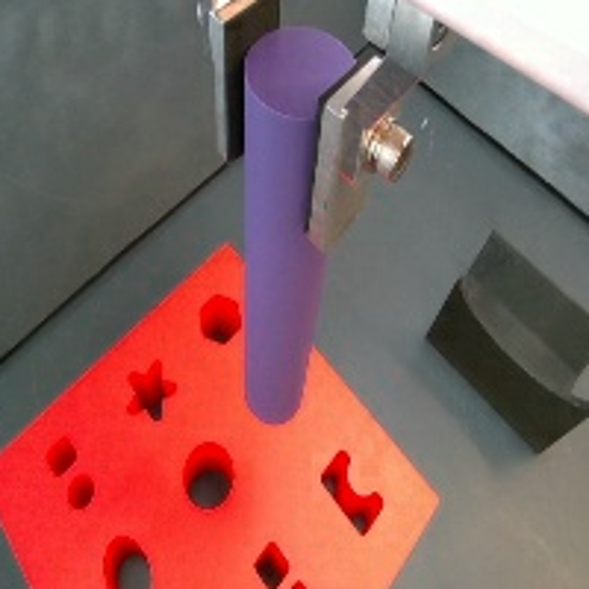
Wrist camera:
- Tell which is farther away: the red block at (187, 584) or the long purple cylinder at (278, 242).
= red block
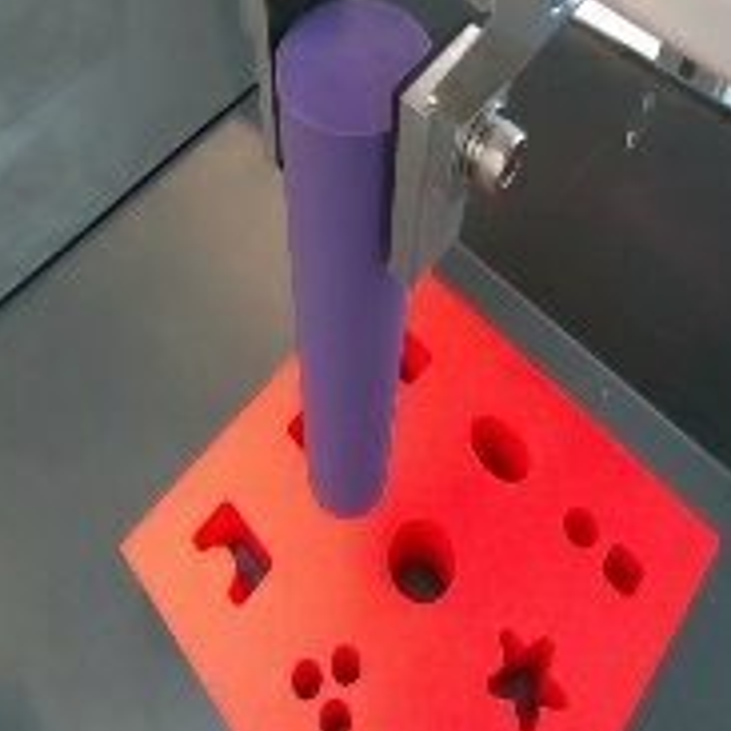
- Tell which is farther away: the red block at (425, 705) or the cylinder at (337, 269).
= red block
